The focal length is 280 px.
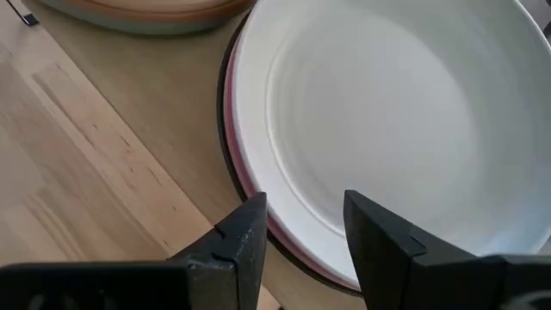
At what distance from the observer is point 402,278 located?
65 millimetres

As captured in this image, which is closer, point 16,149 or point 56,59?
point 16,149

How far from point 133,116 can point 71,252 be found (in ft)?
0.45

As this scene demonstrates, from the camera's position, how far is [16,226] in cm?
23.8

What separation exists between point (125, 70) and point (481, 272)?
0.34m

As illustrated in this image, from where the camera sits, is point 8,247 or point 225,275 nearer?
point 225,275

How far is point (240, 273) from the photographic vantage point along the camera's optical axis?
6.0cm

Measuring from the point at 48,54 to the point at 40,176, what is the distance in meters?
0.12

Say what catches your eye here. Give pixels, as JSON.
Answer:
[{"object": "magenta-rimmed plate", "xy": [288, 234]}, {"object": "white plate", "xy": [396, 113]}]

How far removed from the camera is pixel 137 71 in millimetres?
300

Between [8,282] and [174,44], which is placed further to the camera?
[174,44]

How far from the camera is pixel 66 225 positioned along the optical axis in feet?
0.82

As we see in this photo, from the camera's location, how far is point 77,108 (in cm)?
27.4

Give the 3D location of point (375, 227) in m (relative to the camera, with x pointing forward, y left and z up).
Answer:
(0.077, -0.026, -0.020)

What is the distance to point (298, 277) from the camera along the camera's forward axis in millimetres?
308

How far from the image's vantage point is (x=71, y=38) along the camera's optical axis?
286 millimetres

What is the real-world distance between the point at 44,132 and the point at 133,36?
13.4 cm

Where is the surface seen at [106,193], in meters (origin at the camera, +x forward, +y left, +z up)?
(0.266, 0.167, -0.036)
